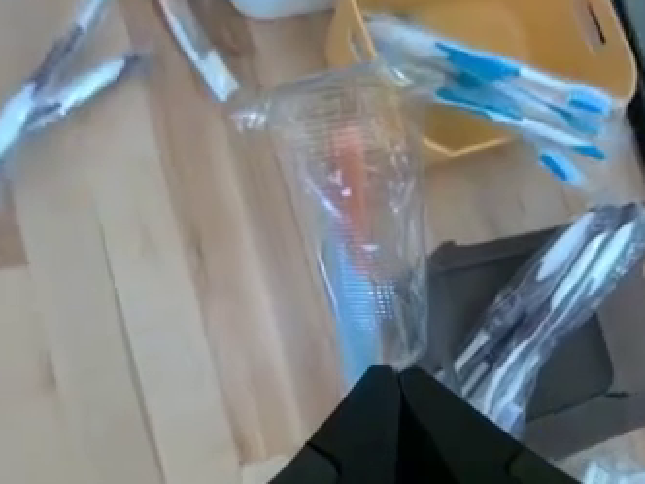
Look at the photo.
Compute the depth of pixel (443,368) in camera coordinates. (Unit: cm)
About 41.8 centimeters.

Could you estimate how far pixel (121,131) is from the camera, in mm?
About 399 millimeters.

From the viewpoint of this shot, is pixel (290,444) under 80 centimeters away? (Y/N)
Y.

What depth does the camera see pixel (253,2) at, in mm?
About 433 millimeters.

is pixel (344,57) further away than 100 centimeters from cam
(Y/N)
N.

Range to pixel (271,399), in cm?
About 38.5 centimeters.

